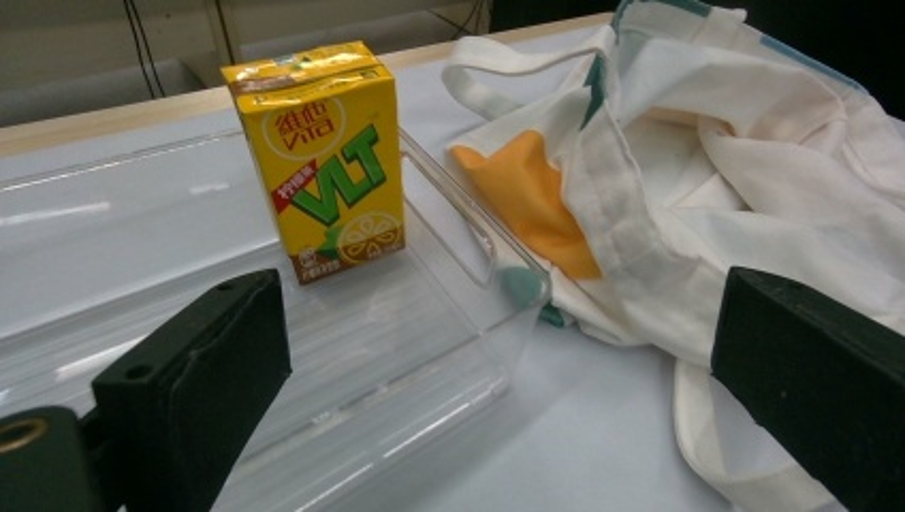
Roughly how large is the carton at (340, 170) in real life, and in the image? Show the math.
Real size ≈ 11.4 cm
Edge pixels: (300, 54), (372, 260)
Size in the image = √((372 − 300)² + (260 − 54)²) = 218 px
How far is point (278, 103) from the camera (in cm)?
18.0
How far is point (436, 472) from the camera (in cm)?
20.3
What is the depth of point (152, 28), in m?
1.336
